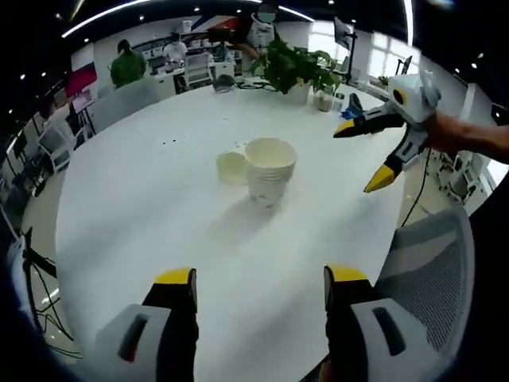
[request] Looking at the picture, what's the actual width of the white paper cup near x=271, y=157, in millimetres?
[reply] Approximately 65 millimetres.
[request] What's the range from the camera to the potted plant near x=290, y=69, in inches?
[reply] 21.6 inches.
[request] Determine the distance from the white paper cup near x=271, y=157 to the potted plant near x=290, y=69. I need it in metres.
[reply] ~0.552 metres
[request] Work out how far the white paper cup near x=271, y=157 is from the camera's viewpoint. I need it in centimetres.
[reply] Depth: 24.3 centimetres.
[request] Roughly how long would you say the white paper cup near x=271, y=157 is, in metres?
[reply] Approximately 0.110 metres.
